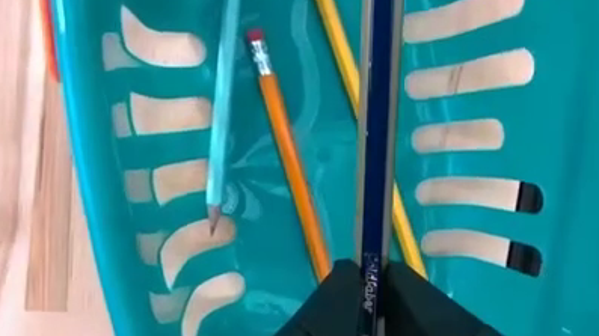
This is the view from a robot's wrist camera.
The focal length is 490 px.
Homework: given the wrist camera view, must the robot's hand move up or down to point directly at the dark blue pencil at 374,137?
up
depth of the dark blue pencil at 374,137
9.4 cm
